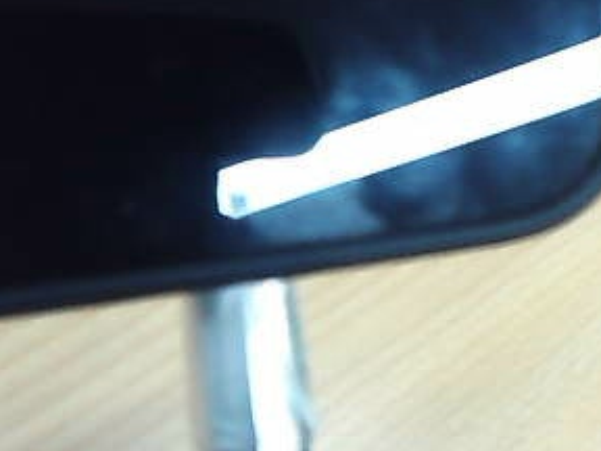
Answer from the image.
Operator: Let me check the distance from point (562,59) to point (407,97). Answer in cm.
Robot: 1.4 cm or so.
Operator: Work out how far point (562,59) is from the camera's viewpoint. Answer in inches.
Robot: Close to 3.0 in.
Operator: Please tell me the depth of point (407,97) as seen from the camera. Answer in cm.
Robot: Approximately 7.4 cm.
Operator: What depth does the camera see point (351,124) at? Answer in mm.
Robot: It's 73 mm away.
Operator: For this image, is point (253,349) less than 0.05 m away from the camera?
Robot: No
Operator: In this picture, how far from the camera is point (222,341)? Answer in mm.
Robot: Estimated at 80 mm.
